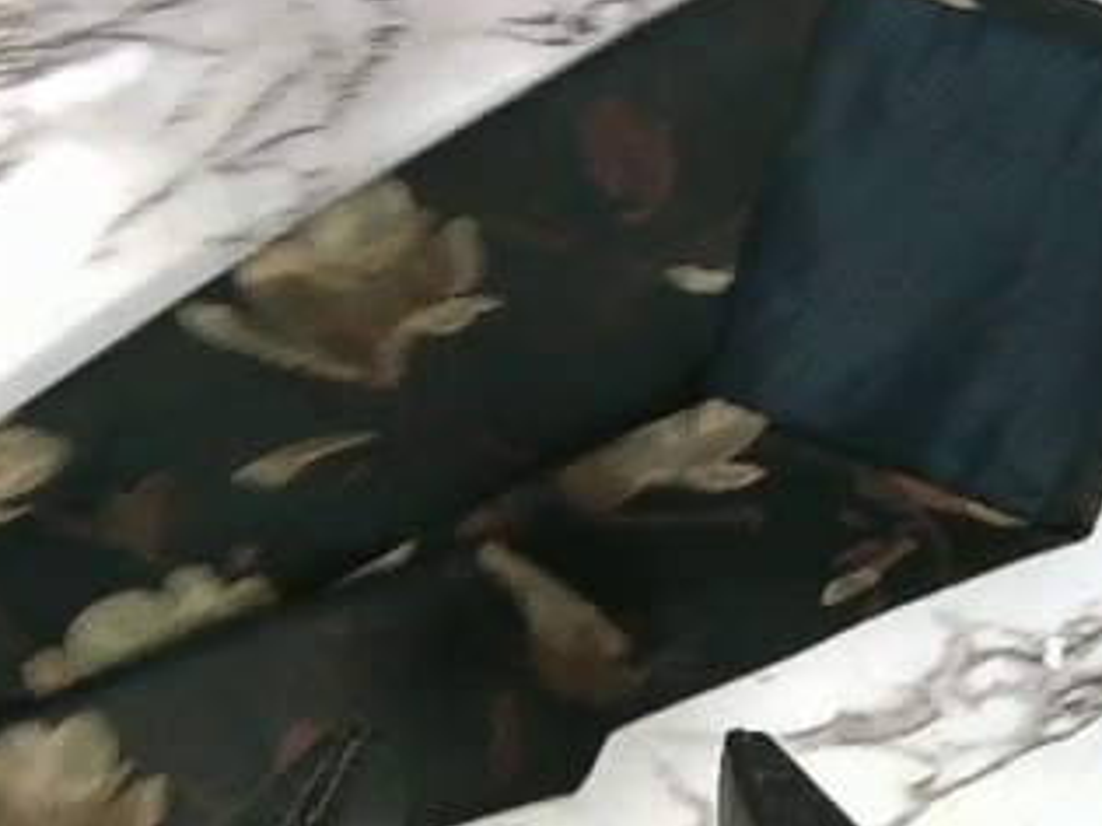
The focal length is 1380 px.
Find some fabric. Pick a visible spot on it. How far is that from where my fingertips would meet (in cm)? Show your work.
Where the fingertips would meet: at (551, 767), depth: about 14.9 cm
Fabric: at (778, 330), depth: about 15.9 cm
Ahead = object depth - fingertip depth = 15.9 - 14.9 = 1.0 cm
Right of the fingertips: about 2.6 cm
Down from the fingertips: about -4.9 cm
Distance = sqrt(ahead^2 + right^2 + down^2) = sqrt(1.0^2 + 2.6^2 + (-4.9)^2) = 5.6 cm
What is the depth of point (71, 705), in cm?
16.8
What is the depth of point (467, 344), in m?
0.155
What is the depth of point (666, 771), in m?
0.192
